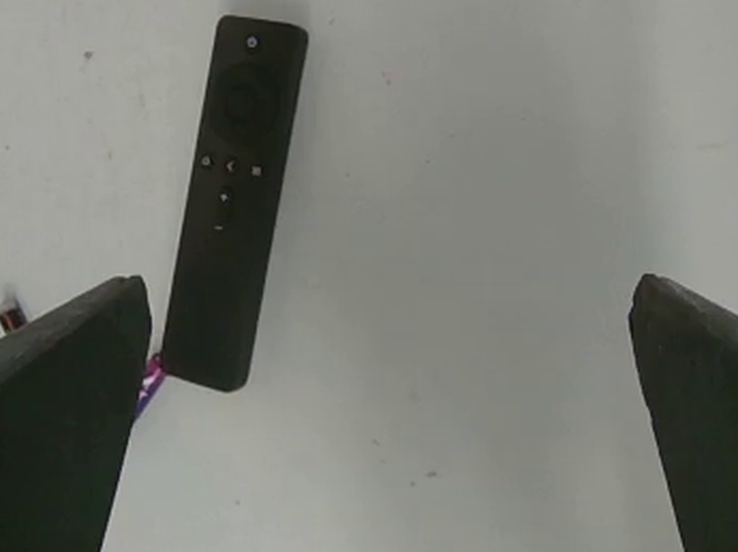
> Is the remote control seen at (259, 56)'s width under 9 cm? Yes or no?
yes
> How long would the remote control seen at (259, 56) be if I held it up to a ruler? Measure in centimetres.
roughly 14.9 cm
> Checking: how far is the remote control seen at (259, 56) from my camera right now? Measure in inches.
roughly 13.1 in
